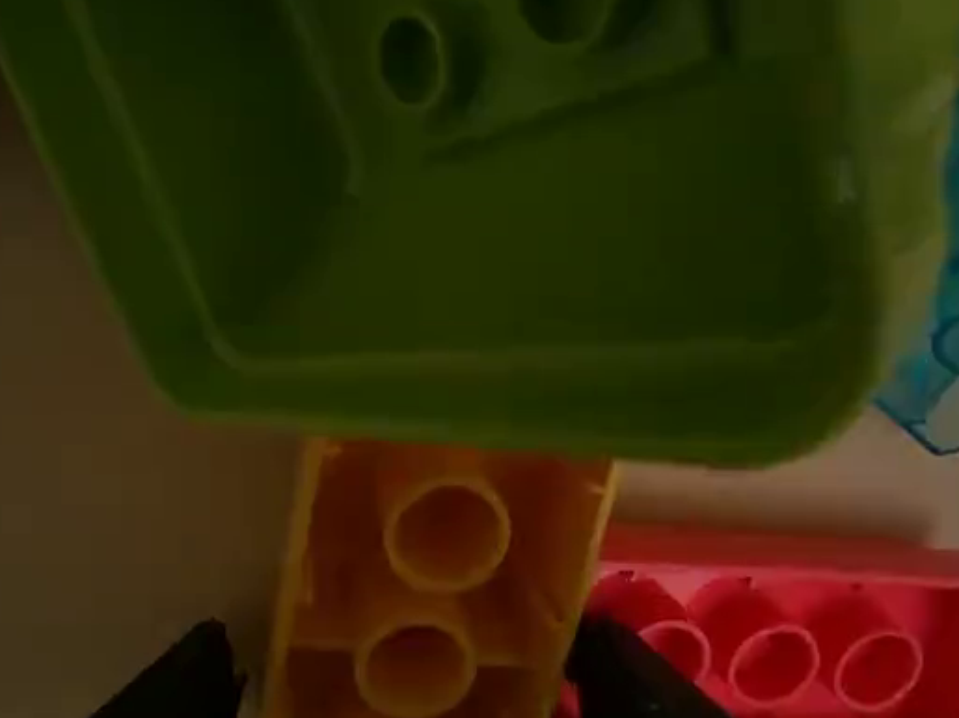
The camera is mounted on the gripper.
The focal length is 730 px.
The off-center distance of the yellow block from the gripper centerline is 1mm right.
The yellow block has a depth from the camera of 80mm.
